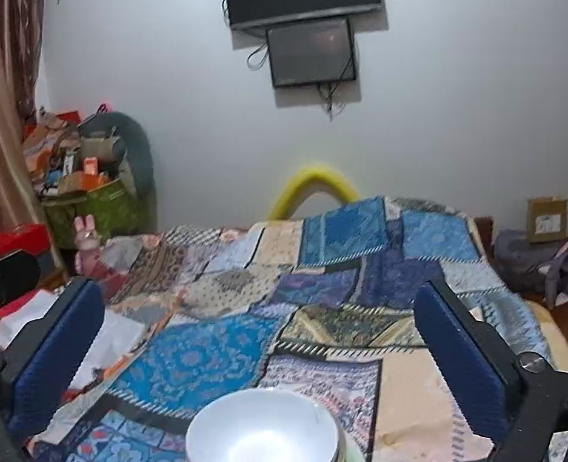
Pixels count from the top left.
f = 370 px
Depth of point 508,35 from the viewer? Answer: 4.5 feet from the camera.
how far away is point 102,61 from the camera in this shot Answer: Close to 6.0 feet.
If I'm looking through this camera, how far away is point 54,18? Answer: Its depth is about 5.8 feet.
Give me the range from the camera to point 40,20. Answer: 5.7 feet or so.
